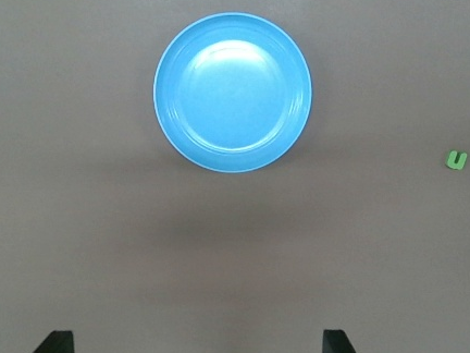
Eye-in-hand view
The width of the blue plate is 196 millimetres.
Along the camera's viewing axis, the blue plate is 538 millimetres out.
